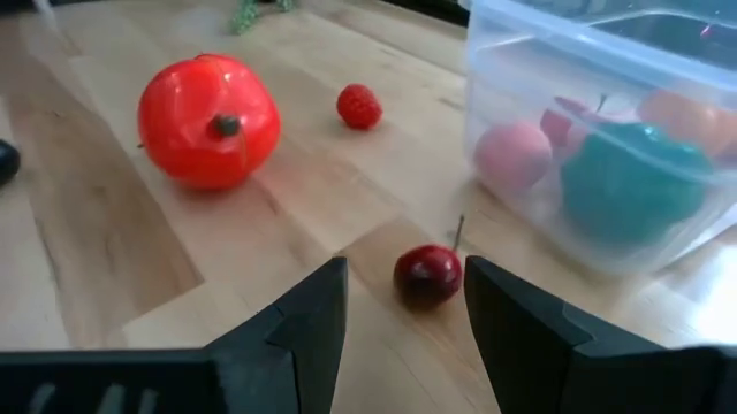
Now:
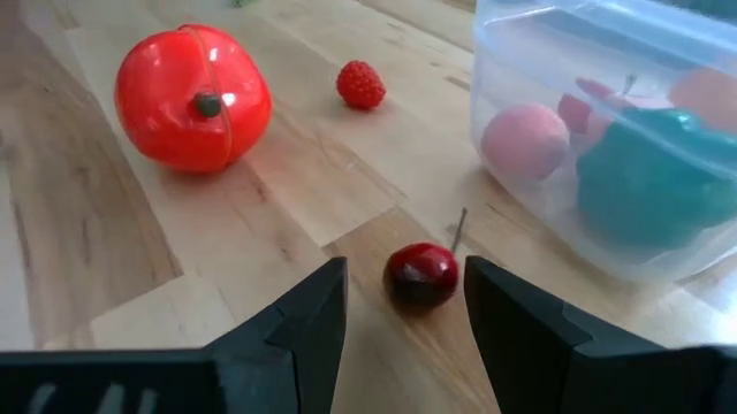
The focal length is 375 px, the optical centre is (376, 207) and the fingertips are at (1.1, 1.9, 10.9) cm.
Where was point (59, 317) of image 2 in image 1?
[90, 324]
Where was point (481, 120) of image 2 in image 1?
[473, 135]
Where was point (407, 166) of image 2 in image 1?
[406, 178]
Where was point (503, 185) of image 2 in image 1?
[495, 194]
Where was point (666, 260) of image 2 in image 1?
[641, 254]
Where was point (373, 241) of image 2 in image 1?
[380, 247]
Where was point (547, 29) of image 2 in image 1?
[527, 54]
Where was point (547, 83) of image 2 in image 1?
[530, 101]
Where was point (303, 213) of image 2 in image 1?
[313, 223]
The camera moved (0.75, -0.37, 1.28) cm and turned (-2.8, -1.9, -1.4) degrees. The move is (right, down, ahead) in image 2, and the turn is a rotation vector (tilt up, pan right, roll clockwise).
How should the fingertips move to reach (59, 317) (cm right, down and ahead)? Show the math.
Match in image 1: (90, 324)
Lens distortion: small
With the camera's turn undone = (90, 324) rotated by (2.8, 1.9, 1.4) degrees = (110, 295)
Parallax in x = 110 − 59 = 51 px
Pixels from centre = 110 − 376 = -266 px
Depth = (focal length × move right − pixels from centre × move ahead) ÷ parallax = (375 × 0.75 − (-266) × 1.28) ÷ 51 = (281.25 − (-340.48)) ÷ 51 = 621.73 ÷ 51 = 12.2 cm
Right of the camera ≈ -10.5 cm
Down from the camera ≈ 3.7 cm
From the fingertips = (right, down, depth) − fingertips = (-10.5, 3.7, 12.2) − (1.1, 1.9, 10.9) = (-11.6, 1.8, 1.3) cm
Would the fingertips close on that exact spot? no
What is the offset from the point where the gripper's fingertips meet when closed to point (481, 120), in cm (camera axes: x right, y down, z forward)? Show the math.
Match in image 1: (473, 135)
Lens distortion: small, but the point shifts too little to triangulate reliably
Depth by eye ≈ 15.4 cm
Right of the camera = (x − centre x) × depth ÷ focal length = (481 − 376) × 15.4 ÷ 375 = 4.3 cm
Down from the camera = (y − centre y) × depth ÷ focal length = (120 − 207) × 15.4 ÷ 375 = -3.6 cm
From the fingertips = (right, down, depth) − fingertips = (4.3, -3.6, 15.4) − (1.1, 1.9, 10.9) = (3.2, -5.5, 4.5) cm
Would the fingertips close on that exact spot? no
